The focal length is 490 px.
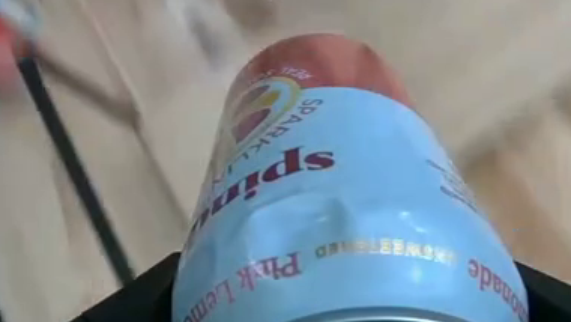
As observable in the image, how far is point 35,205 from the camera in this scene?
20.39 inches

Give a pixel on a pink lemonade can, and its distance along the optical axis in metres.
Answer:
(350, 265), 0.067 metres

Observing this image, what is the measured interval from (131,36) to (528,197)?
430 millimetres

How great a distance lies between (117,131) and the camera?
0.515m

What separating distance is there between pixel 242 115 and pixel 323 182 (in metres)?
0.040

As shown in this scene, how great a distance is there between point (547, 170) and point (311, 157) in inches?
14.40

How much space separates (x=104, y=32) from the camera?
558 mm

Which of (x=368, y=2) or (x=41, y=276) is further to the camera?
(x=41, y=276)

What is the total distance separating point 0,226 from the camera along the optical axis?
1.715 feet

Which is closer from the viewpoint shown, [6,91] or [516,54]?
[516,54]

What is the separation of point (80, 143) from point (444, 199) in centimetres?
50.6

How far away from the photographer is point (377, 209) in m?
0.074

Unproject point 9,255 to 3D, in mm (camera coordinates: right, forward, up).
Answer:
(-286, 510, -98)

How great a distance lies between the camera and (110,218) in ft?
1.601

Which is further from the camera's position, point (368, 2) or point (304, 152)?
point (368, 2)

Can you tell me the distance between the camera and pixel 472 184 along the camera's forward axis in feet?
1.315

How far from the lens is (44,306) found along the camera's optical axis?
481mm

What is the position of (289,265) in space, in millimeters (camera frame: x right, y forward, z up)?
(1, 69, -15)
